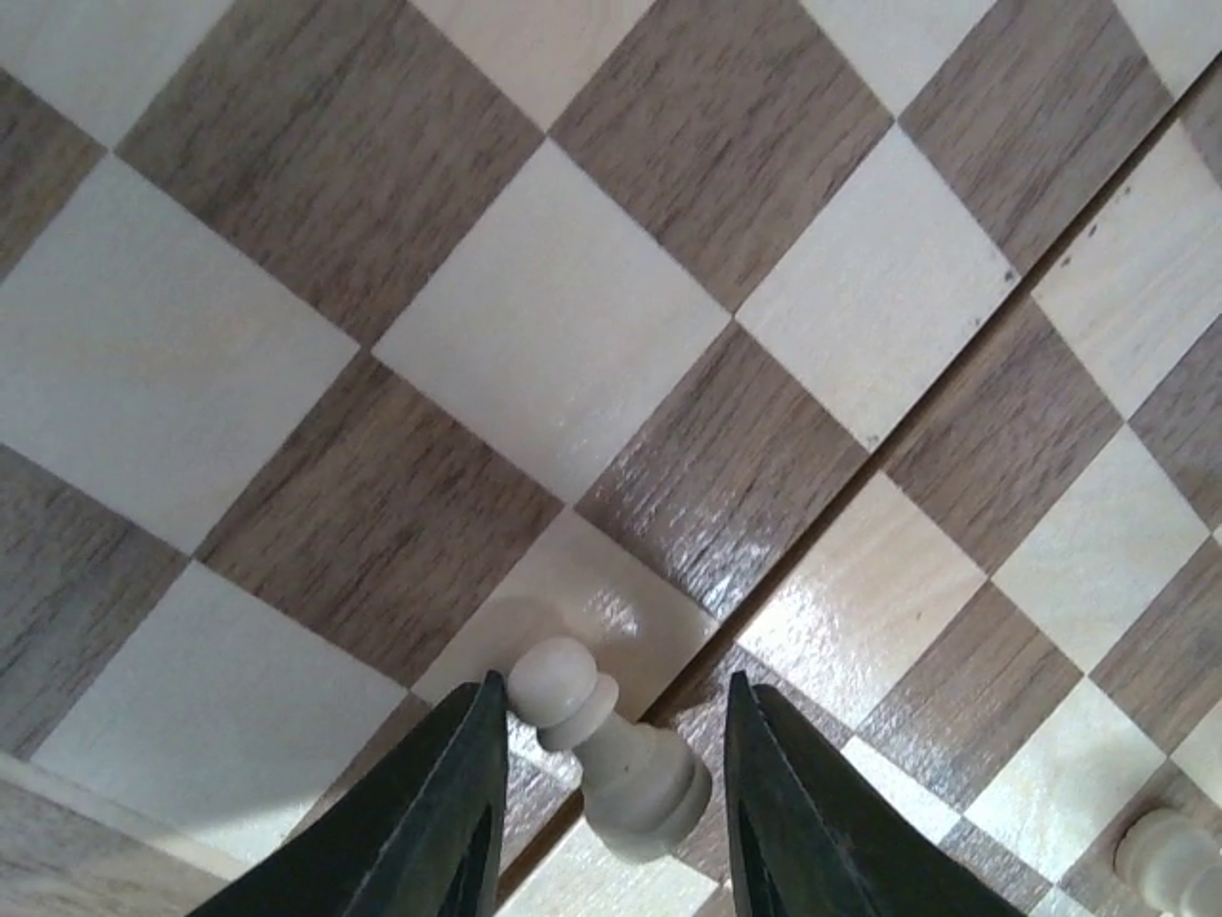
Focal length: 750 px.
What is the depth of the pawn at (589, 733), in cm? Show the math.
True span ≈ 3.1 cm
Edge pixels: (521, 658), (685, 837)
Apparent span = √((685 − 521)² + (837 − 658)²) = 243 px
Depth = focal length × true span ÷ apparent span = 750 × 3.1 ÷ 243 = 9.6 cm
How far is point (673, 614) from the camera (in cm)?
9.9
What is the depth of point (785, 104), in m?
0.086
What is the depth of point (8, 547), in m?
0.078
